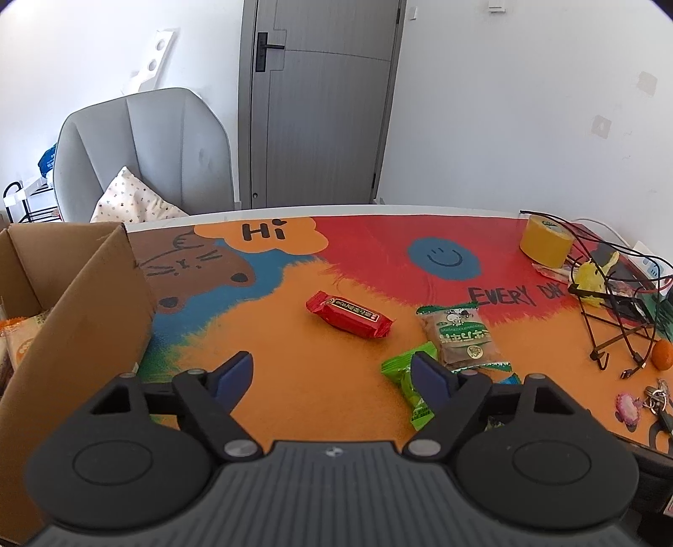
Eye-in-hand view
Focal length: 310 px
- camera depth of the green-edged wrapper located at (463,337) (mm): 223
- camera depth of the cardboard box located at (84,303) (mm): 122
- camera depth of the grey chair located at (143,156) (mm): 622
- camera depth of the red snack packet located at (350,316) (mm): 234
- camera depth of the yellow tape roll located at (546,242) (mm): 350
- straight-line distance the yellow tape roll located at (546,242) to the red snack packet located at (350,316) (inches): 12.1
